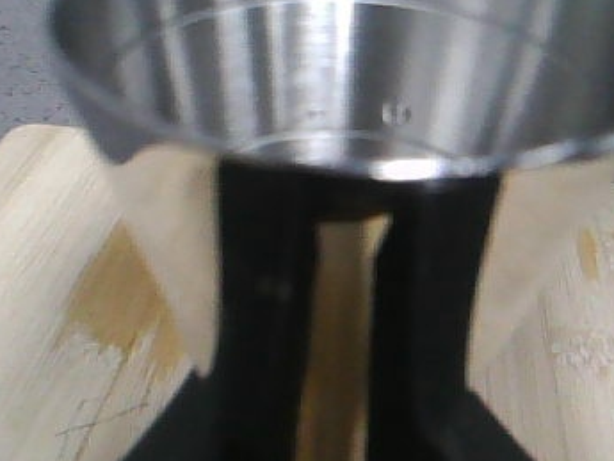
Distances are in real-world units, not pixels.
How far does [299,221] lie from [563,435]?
0.171m

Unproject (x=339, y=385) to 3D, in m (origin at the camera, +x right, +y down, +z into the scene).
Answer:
(0.002, 0.011, 0.062)

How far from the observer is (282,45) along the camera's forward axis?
0.087 m

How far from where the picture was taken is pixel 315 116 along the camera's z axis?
90mm

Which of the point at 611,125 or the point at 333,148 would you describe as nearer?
the point at 611,125

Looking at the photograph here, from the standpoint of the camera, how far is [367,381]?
0.203ft

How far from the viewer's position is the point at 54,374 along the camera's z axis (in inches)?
8.42

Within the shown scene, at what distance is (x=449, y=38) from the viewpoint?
0.282 feet

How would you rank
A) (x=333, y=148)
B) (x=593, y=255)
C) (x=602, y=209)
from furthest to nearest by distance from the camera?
(x=602, y=209), (x=593, y=255), (x=333, y=148)

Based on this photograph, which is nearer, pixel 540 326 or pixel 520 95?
pixel 520 95

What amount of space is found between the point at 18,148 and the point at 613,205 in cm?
19.6

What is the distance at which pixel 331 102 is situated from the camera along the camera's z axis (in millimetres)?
89

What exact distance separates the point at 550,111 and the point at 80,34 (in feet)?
0.135

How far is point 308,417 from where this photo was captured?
0.066 metres

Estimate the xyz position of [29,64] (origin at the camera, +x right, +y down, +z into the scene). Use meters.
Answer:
(-0.122, -0.073, 0.386)

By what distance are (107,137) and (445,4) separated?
4.4cm

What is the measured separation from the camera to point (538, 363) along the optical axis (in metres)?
0.222

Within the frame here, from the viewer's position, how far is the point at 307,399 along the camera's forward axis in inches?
2.51

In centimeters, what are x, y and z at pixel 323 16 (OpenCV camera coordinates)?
(0.2, -2.1, 8.6)

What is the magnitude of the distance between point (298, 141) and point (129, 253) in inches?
6.71

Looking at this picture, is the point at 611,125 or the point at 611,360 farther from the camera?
the point at 611,360

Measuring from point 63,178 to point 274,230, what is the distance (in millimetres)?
244

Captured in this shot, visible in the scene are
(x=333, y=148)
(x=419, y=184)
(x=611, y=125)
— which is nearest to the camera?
(x=419, y=184)
